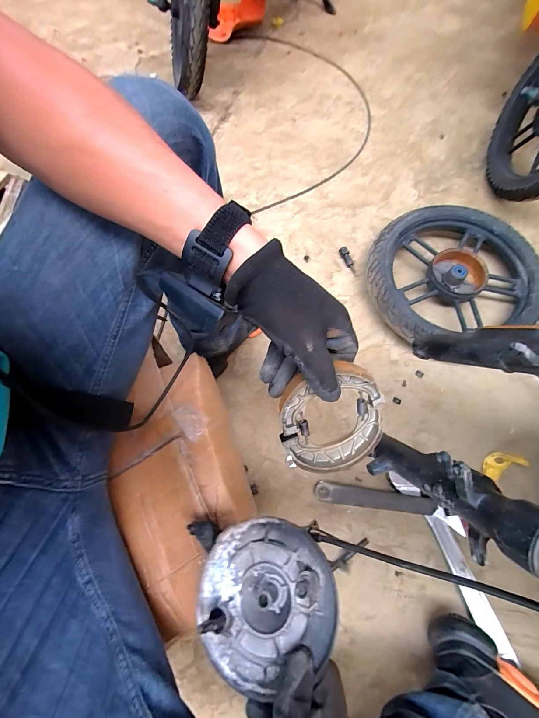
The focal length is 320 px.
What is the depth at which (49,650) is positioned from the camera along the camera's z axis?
0.277 meters

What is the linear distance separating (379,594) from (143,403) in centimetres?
49.7

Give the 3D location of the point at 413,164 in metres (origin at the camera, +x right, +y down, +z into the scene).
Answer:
(0.415, -0.561, 0.864)

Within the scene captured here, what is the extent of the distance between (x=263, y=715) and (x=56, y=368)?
1.142ft

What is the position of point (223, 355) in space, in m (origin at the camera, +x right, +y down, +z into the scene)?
(-0.088, -0.009, 0.632)

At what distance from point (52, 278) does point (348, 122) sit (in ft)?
3.377

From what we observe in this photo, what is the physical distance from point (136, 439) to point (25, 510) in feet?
0.547

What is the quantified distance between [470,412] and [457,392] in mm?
48

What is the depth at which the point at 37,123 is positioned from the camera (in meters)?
0.205

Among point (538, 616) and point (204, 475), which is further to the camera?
point (538, 616)

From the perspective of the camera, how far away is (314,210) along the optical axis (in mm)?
851

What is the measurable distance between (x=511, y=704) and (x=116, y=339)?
665 mm

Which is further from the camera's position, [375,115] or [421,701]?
[375,115]

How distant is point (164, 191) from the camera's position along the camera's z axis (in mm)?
224

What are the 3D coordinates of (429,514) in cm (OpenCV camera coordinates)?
(27.9, 26.7, 54.5)

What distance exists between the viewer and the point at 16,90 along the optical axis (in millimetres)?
197

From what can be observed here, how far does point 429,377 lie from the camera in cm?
65.2

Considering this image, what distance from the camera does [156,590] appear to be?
385mm

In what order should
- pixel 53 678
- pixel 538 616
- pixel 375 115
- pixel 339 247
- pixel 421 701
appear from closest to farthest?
pixel 53 678 < pixel 421 701 < pixel 538 616 < pixel 339 247 < pixel 375 115

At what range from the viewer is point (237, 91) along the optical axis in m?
1.037

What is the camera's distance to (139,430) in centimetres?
46.3

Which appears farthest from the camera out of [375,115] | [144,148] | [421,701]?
[375,115]

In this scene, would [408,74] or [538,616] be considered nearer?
[538,616]
